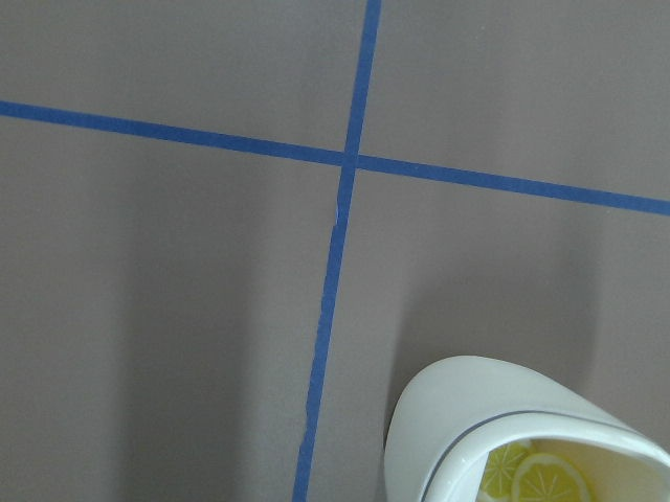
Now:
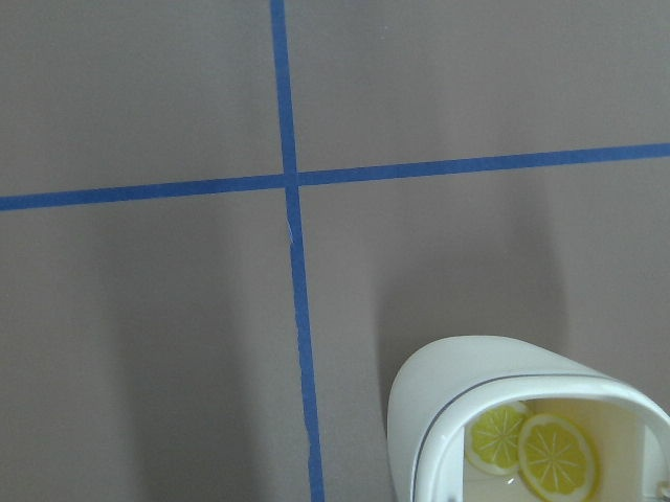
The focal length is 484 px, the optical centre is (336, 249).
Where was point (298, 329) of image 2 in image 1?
[322, 312]
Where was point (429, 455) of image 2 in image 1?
[448, 473]
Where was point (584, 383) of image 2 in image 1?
[622, 436]
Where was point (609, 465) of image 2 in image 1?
out of view
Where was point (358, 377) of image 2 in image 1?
[370, 373]
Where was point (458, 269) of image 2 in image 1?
[495, 289]
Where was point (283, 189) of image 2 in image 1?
[339, 168]
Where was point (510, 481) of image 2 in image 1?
out of view
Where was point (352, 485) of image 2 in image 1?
[338, 479]
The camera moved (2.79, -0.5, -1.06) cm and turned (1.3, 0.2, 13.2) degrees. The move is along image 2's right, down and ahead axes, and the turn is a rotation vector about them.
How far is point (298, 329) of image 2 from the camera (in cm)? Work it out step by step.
In image 1: (322, 312)
Lens distortion: small
With the camera's turn undone = (322, 312) rotated by (-1.3, -0.2, -13.2) degrees = (336, 325)
Parallax in x = 336 − 298 = 38 px
Pixels from centre = 336 − 336 = 0 px
Depth = (focal length × move right − pixels from centre × move ahead) / parallax = (484 × 2.79 − 0 × (-1.06)) / 38 = (1350.36 − 0) / 38 = 1350.36 / 38 = 35.5 cm
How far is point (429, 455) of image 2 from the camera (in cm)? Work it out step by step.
In image 1: (448, 473)
Lens distortion: small
With the camera's turn undone = (448, 473) rotated by (-1.3, -0.2, -13.2) degrees = (497, 454)
Parallax in x = 497 − 429 = 68 px
Pixels from centre = 497 − 336 = 161 px
Depth = (focal length × move right − pixels from centre × move ahead) / parallax = (484 × 2.79 − 161 × (-1.06)) / 68 = (1350.36 − (-170.66)) / 68 = 1521.02 / 68 = 22.4 cm
